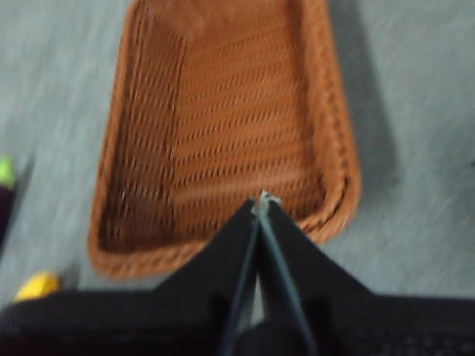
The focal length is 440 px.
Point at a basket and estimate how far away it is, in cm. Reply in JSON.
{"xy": [228, 110], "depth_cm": 38.4}
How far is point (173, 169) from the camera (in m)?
0.375
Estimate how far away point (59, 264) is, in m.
0.389
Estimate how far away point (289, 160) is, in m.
0.336
